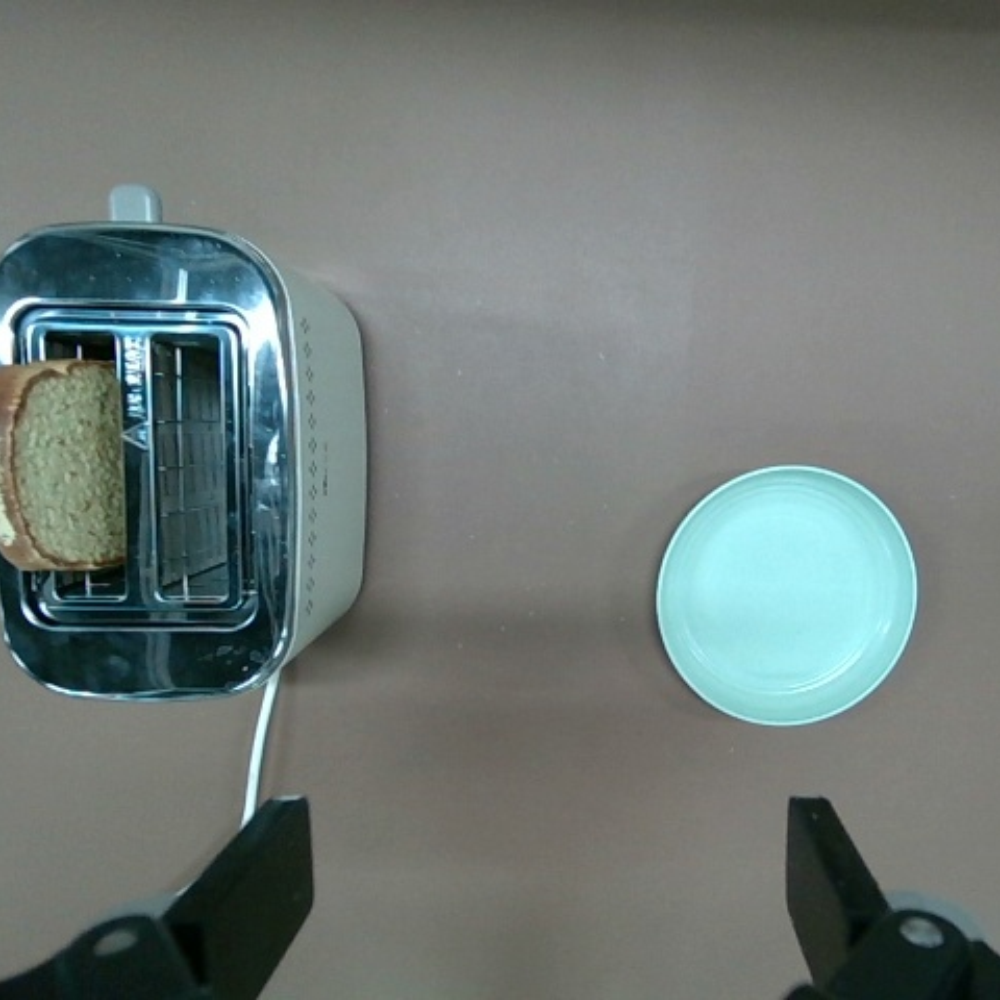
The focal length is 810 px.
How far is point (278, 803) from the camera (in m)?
0.144
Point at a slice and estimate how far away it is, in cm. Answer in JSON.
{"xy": [46, 442], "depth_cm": 38.4}
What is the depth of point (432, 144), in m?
0.581
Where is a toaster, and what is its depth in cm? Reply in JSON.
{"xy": [236, 359], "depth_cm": 40.8}
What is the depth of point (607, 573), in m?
0.619
